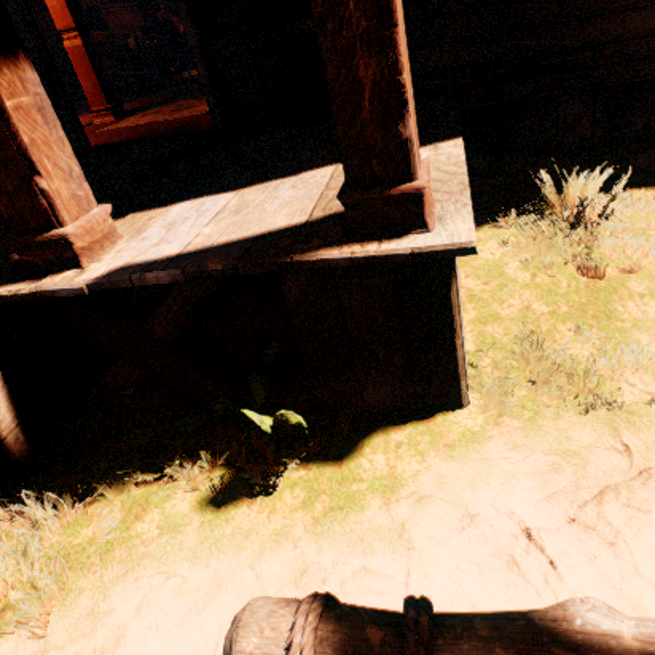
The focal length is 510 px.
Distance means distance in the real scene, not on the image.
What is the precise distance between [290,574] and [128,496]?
97 cm

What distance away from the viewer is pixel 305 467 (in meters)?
2.49

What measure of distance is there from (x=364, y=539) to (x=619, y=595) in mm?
925

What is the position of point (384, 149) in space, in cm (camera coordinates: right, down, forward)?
(23, -70, 195)

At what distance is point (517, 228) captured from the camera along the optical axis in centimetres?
317

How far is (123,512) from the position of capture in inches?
100

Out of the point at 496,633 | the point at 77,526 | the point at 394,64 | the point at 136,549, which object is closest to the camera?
the point at 496,633

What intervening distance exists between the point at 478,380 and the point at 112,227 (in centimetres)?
208

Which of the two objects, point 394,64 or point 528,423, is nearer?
point 394,64

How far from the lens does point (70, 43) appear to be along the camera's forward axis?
7004 mm

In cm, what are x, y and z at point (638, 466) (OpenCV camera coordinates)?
(130, 57, 207)

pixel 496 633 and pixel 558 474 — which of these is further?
pixel 558 474

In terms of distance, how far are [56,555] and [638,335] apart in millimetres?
2962

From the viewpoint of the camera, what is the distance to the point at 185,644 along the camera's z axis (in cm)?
195

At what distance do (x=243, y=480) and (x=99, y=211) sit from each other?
1.52 metres

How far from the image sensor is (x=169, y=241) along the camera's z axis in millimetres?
2594

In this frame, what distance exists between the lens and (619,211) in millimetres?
3155

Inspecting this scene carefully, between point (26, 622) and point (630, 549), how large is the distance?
226 cm

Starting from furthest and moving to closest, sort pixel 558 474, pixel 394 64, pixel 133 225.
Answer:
pixel 133 225
pixel 558 474
pixel 394 64

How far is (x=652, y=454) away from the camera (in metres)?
2.10

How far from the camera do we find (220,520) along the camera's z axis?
2.34 m

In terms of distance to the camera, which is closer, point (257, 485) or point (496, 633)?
point (496, 633)

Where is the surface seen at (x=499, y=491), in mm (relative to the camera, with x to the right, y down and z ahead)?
(730, 685, 2140)
